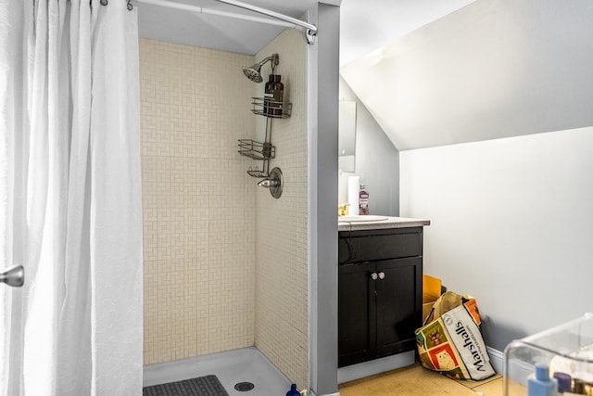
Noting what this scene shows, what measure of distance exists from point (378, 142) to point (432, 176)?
0.50 metres

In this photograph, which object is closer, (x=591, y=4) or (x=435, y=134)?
(x=591, y=4)

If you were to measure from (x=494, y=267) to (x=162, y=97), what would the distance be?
91.9 inches

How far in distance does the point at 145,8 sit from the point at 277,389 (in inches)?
83.7

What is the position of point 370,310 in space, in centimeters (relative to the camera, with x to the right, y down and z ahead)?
(44, 67, 249)

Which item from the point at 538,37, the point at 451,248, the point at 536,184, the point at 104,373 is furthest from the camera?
the point at 451,248

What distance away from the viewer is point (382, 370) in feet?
8.58

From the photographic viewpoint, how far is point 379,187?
132 inches

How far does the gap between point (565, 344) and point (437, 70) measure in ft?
6.37

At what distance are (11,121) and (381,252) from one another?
194 centimetres

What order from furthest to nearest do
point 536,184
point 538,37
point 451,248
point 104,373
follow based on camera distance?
point 451,248 → point 536,184 → point 538,37 → point 104,373

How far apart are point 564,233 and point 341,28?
5.62ft

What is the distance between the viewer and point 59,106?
1.62m

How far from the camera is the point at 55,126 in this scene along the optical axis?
1549 millimetres

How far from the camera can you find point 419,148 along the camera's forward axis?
10.6ft

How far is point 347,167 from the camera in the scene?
10.4 feet

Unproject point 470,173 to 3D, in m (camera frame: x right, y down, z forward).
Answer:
(1.18, -0.16, 2.86)

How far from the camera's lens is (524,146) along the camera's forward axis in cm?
252

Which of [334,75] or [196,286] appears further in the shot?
[196,286]

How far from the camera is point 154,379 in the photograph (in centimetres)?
250

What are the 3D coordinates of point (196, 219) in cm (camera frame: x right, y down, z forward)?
(-63, 13, 265)

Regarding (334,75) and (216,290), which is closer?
(334,75)

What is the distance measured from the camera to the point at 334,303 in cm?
214
